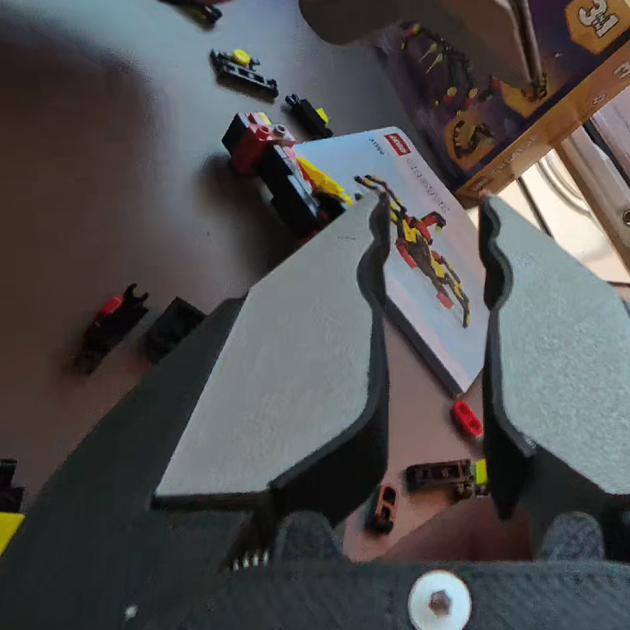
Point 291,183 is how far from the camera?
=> I'd say 202 mm.
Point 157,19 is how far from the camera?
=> I'd say 237 mm.
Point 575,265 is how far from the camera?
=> I'd say 94 mm.
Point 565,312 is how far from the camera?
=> I'd say 85 mm.
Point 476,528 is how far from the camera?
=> I'd say 105 mm.
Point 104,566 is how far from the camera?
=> I'd say 67 mm.
